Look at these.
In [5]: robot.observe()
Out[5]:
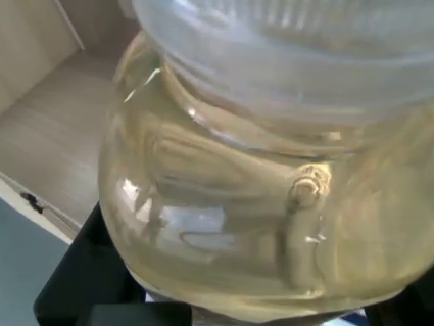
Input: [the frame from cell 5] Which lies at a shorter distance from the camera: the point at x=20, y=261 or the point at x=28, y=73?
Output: The point at x=28, y=73
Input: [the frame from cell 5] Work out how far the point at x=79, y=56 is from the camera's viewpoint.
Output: Around 771 mm
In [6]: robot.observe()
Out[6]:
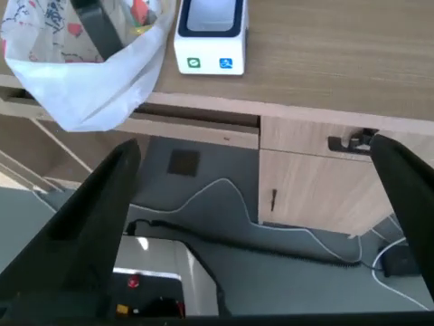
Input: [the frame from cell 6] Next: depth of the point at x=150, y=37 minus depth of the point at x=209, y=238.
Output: Around -579 mm
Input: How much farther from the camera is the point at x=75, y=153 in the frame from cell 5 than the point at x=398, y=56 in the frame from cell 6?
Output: 154 mm
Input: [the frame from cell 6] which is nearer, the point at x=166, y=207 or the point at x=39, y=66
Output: The point at x=39, y=66
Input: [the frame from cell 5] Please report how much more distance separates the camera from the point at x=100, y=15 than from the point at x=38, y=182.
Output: Around 199 mm
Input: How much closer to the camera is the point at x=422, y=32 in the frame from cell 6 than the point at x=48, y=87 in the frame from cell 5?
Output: 271 mm
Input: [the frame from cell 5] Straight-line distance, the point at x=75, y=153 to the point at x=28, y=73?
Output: Around 250 mm
